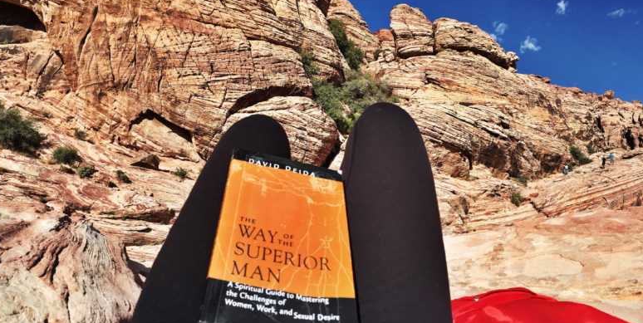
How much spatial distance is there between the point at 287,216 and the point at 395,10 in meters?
30.4

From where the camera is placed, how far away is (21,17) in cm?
1405

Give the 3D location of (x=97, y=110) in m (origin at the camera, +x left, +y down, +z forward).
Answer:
(7.34, -1.66, 12.87)

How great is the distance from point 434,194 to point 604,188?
41.5 feet

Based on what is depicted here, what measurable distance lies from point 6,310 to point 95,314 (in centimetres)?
41

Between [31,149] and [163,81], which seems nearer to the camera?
[31,149]

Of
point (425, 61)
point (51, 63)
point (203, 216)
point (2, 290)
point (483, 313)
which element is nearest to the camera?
point (203, 216)

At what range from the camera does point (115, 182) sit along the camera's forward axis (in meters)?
10.0

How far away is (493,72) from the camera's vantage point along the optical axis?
23.3 metres

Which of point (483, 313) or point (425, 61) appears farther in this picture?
point (425, 61)

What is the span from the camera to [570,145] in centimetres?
2393

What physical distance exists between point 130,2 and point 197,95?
3.93 metres

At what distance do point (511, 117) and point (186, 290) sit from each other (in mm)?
23568

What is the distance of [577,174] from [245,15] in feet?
44.6

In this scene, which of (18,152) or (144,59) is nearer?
(18,152)

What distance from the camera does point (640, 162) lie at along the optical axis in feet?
43.3

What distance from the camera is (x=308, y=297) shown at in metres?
1.19

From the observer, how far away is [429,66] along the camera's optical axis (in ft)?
76.5

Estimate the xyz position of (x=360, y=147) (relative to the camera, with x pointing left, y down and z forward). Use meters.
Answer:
(-0.17, -0.06, 1.65)

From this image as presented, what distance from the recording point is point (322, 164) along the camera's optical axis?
48.9 ft

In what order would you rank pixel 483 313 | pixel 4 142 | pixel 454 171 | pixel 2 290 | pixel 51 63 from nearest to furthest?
pixel 2 290
pixel 483 313
pixel 4 142
pixel 51 63
pixel 454 171

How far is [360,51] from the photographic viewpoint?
28.4 m

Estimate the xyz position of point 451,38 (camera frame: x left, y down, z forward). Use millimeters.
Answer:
(-8379, -7910, 25008)
